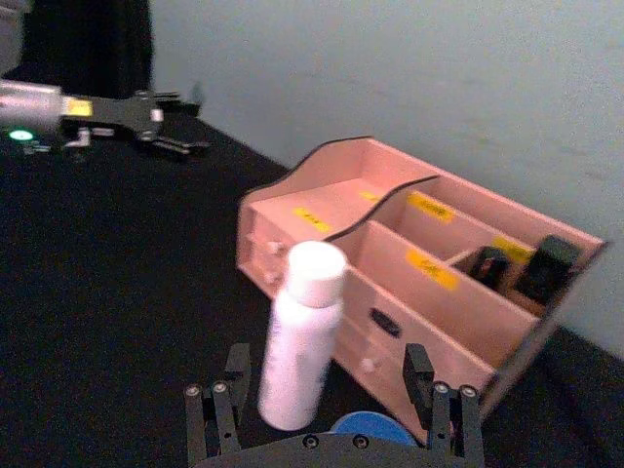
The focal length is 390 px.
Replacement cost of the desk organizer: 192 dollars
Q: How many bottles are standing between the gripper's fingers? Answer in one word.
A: One
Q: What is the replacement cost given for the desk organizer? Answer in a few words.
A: 192 dollars
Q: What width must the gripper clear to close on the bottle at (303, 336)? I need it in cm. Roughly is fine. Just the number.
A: 4
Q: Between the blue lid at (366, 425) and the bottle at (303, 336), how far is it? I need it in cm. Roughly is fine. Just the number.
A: 7
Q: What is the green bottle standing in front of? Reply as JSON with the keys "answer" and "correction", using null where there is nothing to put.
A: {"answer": "a pink desk organizer", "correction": "the bottle is white, not green"}
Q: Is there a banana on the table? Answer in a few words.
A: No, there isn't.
